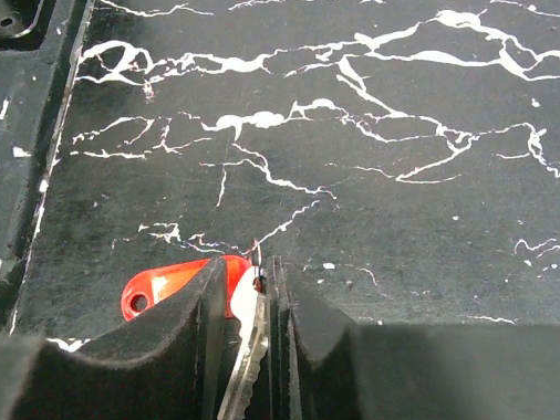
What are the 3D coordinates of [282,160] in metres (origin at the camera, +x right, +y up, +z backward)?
(0.001, 0.020, -0.180)

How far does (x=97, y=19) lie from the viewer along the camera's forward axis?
21.9 cm

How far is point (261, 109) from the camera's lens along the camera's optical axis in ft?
0.63

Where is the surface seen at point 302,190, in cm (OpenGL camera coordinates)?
(0.9, 0.8, -17.3)

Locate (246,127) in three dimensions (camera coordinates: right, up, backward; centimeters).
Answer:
(-1.5, 3.5, -18.7)

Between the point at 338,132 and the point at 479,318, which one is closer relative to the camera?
the point at 479,318

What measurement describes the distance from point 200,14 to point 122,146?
84mm

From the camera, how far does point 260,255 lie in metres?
0.16

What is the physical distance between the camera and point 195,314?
8.9cm

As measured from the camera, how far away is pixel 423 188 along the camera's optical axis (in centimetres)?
17.3

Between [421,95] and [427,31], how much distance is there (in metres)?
0.04

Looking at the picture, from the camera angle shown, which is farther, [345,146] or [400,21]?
[400,21]

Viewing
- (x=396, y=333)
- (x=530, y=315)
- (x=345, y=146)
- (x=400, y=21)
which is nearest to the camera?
(x=396, y=333)

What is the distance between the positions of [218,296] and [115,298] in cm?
5.4

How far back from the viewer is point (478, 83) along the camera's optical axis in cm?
19.6

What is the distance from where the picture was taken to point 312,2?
0.22 meters

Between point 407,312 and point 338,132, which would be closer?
point 407,312

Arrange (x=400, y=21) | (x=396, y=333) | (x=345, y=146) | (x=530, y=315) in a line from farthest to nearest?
1. (x=400, y=21)
2. (x=345, y=146)
3. (x=530, y=315)
4. (x=396, y=333)

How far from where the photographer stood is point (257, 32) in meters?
0.21

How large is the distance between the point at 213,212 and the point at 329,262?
49mm

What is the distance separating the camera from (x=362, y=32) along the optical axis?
8.32 inches

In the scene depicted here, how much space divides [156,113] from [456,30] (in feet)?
0.48
